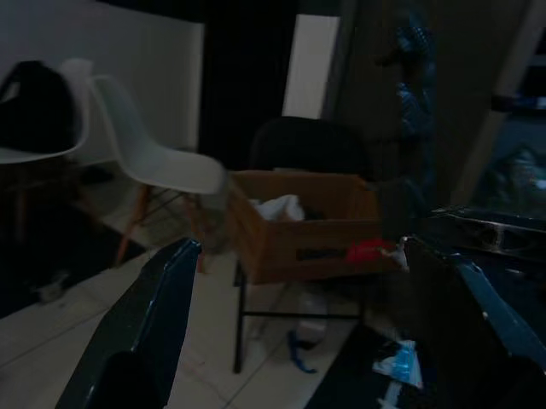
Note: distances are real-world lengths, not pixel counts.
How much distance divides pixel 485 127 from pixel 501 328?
1135 mm

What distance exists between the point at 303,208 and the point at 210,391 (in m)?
0.585

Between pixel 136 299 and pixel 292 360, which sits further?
pixel 292 360

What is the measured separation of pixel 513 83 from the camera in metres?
0.976

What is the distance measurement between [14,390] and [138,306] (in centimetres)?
111.4

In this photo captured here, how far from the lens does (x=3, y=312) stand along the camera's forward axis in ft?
3.591

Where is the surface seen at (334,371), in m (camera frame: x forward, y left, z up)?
(1.051, -0.175, -0.515)

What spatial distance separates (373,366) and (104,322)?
3.852ft

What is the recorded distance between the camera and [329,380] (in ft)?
3.344

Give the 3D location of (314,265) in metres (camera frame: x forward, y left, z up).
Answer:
(0.884, -0.094, -0.160)

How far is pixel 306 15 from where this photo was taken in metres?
1.121

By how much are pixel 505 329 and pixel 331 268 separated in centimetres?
85.5

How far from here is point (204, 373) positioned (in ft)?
3.267

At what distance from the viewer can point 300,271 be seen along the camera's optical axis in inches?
34.65

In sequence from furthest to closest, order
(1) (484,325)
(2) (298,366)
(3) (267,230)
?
1. (2) (298,366)
2. (3) (267,230)
3. (1) (484,325)

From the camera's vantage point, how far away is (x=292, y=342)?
45.15 inches

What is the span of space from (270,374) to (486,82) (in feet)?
3.459

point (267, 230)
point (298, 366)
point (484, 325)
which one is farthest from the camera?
point (298, 366)

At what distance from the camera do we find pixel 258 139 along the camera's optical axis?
1116 mm

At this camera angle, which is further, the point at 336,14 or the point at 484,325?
the point at 336,14

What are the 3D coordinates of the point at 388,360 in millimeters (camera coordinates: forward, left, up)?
(1104, -355, -503)

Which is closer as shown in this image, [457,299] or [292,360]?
[457,299]

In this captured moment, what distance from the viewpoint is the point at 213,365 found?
102.7 cm
